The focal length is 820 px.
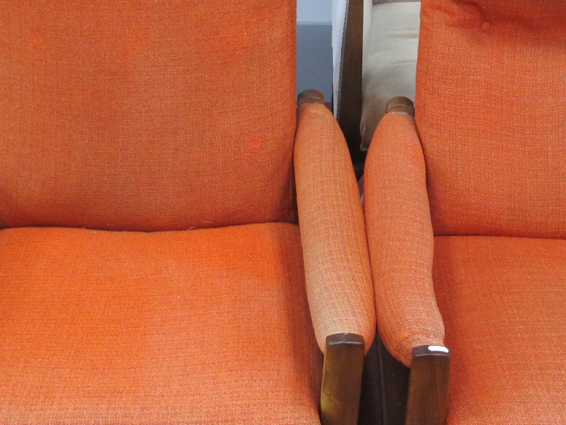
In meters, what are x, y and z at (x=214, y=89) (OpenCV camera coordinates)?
(-0.12, -0.21, 1.45)

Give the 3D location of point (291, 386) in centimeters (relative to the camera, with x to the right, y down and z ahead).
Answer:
(1, 24, 114)

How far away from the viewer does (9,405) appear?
1116mm

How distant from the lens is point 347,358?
106 centimetres

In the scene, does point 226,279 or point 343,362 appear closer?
point 343,362

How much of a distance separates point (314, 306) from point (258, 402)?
15 cm

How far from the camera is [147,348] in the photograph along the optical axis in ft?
3.98

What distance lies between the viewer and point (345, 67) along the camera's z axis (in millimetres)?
1802

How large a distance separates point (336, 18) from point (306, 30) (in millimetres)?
596

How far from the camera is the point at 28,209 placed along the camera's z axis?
149 centimetres

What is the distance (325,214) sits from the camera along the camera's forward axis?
128cm

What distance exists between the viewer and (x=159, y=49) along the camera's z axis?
4.70ft

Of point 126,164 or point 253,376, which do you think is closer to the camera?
point 253,376

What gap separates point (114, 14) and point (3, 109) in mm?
254

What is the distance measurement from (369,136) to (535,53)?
1.46ft

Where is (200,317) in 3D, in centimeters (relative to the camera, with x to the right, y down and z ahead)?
(-13, 16, 127)

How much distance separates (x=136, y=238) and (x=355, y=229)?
17.2 inches

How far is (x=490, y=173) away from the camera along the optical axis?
4.75 feet

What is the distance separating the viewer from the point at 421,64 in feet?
4.83

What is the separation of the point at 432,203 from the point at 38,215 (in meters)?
0.71

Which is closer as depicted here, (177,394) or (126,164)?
(177,394)
